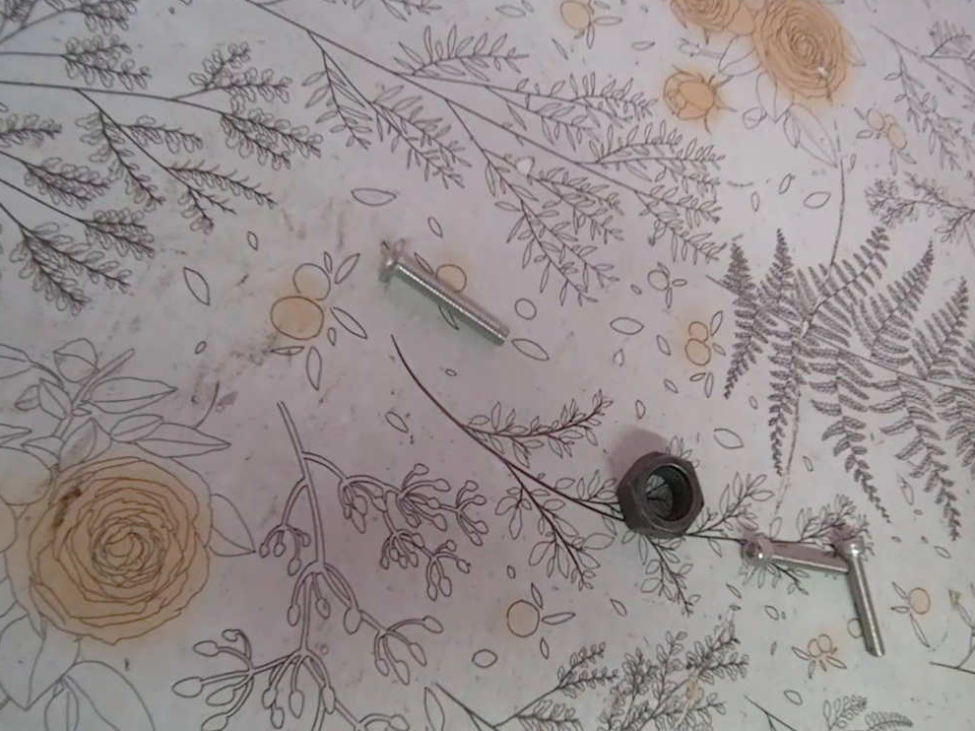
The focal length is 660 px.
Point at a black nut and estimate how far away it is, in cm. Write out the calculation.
Pixel: (661, 495)
Endpoints: (620, 508), (699, 484)
Size in pixels = √((699 − 620)² + (508 − 484)²) = 83 px
Actual size ≈ 2.3 cm
Distance from the camera = focal length × actual size / size in pixels = 660 × 2.3 / 83 = 18.3 cm
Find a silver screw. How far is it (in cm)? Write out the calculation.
Pixel: (398, 261)
Endpoints: (383, 252), (487, 340)
Size in pixels = √((487 − 383)² + (340 − 252)²) = 136 px
Actual size ≈ 3.6 cm
Distance from the camera = focal length × actual size / size in pixels = 660 × 3.6 / 136 = 17.5 cm
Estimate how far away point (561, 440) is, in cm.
18.8
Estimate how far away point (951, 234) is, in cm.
25.0
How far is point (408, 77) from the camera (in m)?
0.193
